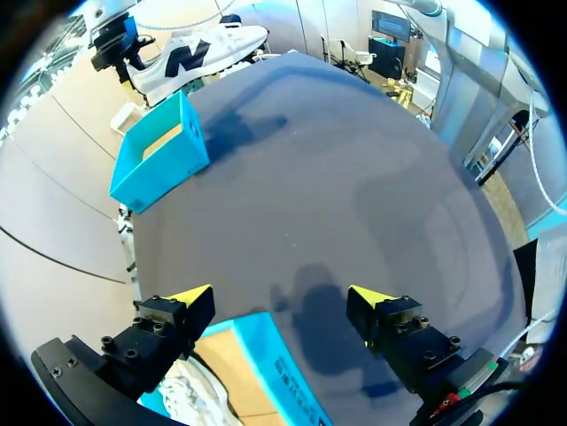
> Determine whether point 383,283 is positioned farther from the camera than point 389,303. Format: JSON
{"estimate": true}
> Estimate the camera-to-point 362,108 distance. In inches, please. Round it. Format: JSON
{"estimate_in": 19}
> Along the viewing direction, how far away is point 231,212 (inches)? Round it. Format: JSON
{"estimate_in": 16}
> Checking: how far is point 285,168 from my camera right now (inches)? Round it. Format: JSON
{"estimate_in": 17}
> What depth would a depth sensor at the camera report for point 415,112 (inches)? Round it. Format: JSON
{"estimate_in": 56}
